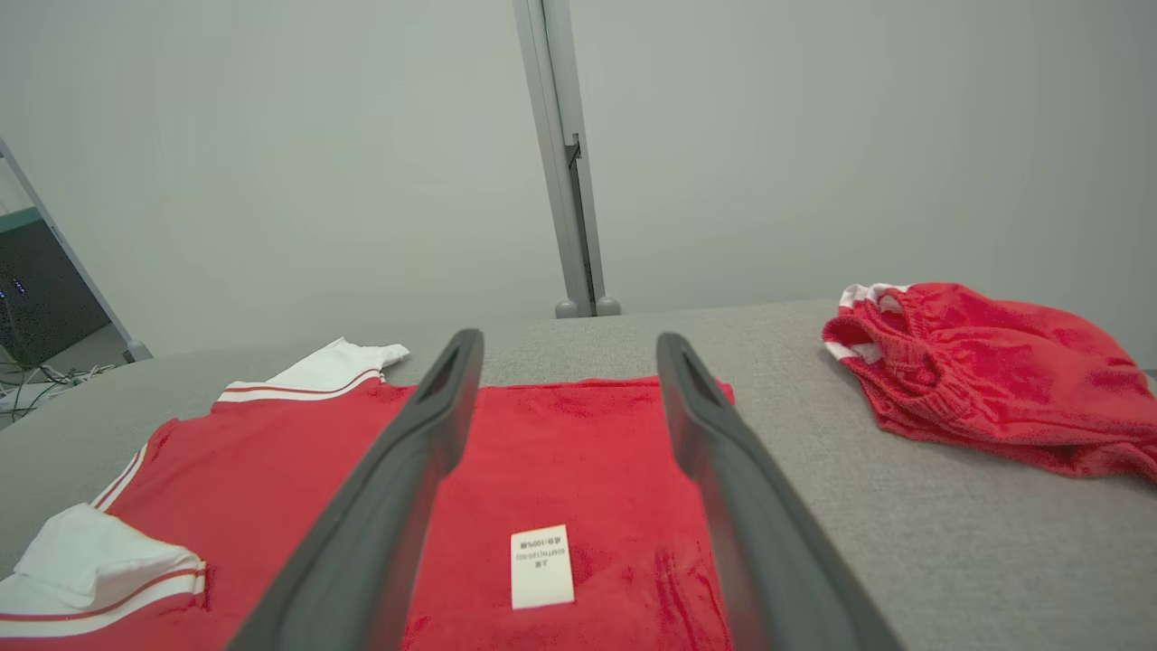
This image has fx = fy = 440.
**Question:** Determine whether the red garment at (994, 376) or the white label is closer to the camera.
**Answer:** white label

